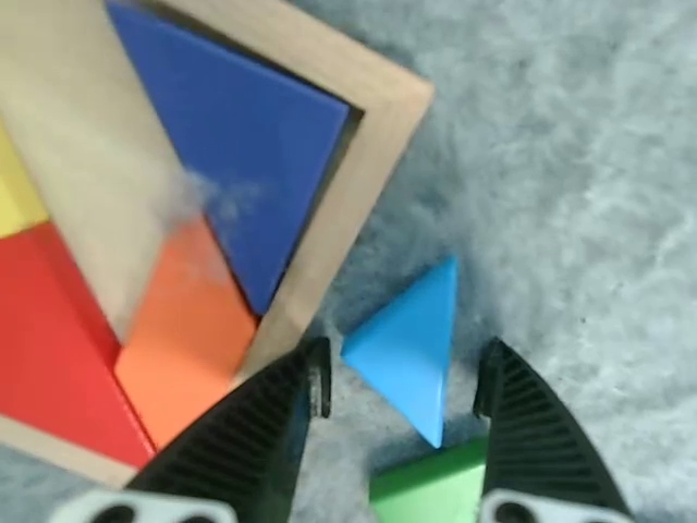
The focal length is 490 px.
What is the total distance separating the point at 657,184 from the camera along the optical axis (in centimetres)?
10.5

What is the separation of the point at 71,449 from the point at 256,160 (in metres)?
0.085

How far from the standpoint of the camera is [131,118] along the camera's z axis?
0.101 m

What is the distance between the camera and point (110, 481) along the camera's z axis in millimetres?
122

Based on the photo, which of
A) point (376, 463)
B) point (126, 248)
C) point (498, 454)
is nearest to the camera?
point (498, 454)

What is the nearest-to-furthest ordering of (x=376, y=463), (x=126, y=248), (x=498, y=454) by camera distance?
(x=498, y=454) → (x=126, y=248) → (x=376, y=463)

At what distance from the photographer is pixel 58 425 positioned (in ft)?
0.381

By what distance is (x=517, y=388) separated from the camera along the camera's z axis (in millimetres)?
101

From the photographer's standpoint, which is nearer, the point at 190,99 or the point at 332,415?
the point at 190,99

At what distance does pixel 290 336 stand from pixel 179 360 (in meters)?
0.025

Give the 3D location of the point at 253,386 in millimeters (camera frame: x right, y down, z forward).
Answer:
(-22, 25, 100)

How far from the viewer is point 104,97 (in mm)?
100

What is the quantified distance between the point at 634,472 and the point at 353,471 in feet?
0.243

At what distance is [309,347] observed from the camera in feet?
0.372

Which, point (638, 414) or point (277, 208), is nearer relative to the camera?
point (277, 208)

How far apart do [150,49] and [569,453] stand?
0.341ft

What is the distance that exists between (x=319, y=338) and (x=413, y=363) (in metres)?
0.023

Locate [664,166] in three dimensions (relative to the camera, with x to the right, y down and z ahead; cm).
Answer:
(6.4, -2.0, 10.4)

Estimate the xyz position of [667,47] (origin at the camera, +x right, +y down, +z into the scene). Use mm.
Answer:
(60, -42, 97)

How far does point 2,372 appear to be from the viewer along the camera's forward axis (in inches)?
4.38

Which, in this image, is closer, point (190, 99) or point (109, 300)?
point (190, 99)

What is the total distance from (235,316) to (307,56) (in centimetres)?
5.5

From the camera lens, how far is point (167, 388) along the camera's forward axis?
4.43 inches
